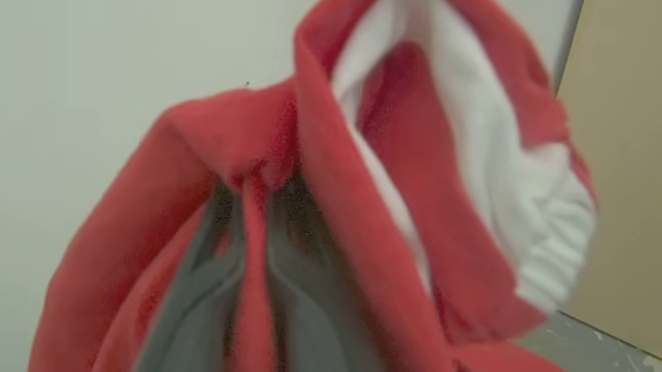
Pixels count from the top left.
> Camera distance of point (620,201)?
104.4 cm.
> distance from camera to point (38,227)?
44.8 cm.
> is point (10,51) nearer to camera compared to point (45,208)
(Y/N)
Y.
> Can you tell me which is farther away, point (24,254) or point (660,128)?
Point (660,128).
